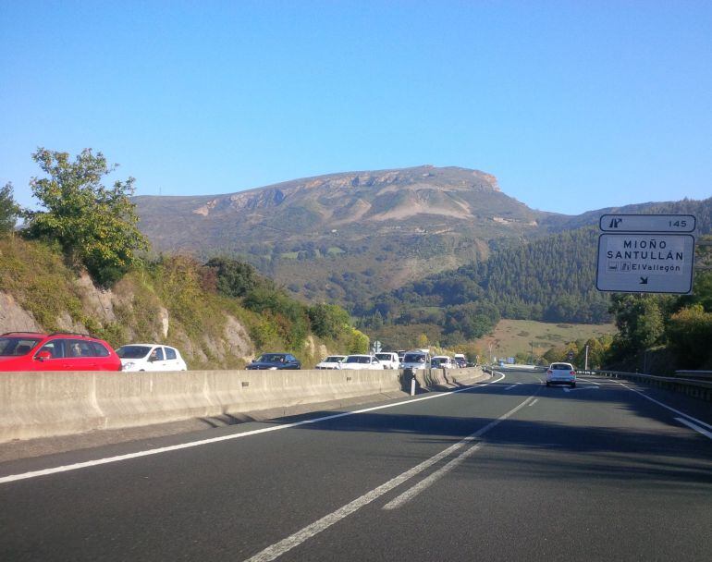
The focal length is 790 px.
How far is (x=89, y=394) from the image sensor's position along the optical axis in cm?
1185

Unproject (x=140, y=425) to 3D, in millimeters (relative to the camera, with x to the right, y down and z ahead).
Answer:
(-3523, 2361, 12969)

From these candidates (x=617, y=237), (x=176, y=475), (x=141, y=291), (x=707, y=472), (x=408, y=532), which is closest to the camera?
(x=408, y=532)

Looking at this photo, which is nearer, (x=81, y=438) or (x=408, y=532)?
(x=408, y=532)

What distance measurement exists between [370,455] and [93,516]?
5.46 m

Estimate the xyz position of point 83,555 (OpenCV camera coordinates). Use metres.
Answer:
(-2.10, 2.12, 6.12)

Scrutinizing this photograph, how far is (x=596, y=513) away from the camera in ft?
27.6

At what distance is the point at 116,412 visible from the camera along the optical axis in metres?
12.4

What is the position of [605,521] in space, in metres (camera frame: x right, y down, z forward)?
(2.51, 2.42, 8.00)

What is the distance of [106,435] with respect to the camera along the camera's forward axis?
39.0 feet

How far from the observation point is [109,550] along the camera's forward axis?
6285mm

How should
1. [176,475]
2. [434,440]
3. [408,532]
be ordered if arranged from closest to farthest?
[408,532] < [176,475] < [434,440]

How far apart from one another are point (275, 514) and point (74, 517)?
186 centimetres

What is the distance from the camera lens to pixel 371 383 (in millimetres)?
27906

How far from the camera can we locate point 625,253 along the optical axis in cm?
2806

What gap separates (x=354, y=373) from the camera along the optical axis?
26016 mm

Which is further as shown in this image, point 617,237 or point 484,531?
point 617,237

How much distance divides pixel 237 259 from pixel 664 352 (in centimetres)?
4271

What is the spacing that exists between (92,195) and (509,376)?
45.7 m

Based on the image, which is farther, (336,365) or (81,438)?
(336,365)

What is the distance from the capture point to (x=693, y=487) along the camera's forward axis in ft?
33.4

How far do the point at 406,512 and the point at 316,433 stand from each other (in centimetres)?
678

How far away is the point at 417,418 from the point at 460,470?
815cm
